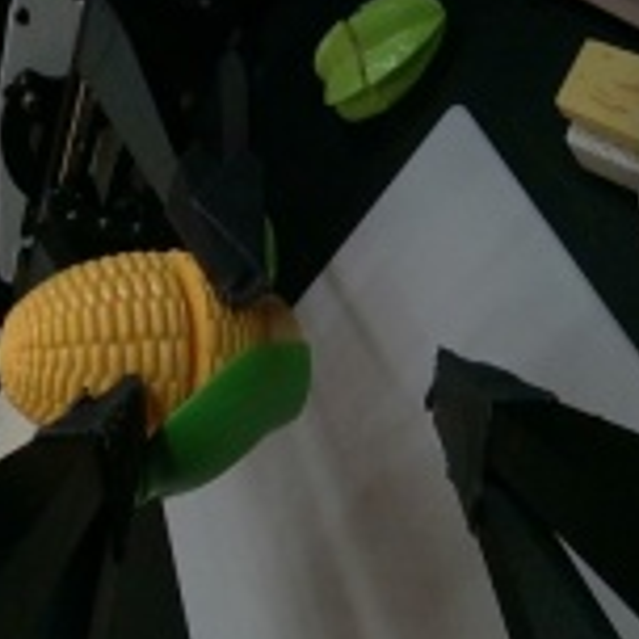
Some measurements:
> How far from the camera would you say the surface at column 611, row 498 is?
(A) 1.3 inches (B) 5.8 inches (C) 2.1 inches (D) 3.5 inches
(D) 3.5 inches
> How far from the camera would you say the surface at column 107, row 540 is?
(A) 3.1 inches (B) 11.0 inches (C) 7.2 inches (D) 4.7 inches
(D) 4.7 inches
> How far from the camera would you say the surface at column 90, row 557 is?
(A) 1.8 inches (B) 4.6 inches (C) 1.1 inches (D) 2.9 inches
(B) 4.6 inches
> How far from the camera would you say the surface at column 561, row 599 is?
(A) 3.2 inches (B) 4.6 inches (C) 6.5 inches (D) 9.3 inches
(B) 4.6 inches
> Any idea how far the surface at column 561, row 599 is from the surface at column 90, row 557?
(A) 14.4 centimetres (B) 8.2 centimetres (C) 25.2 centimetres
(B) 8.2 centimetres
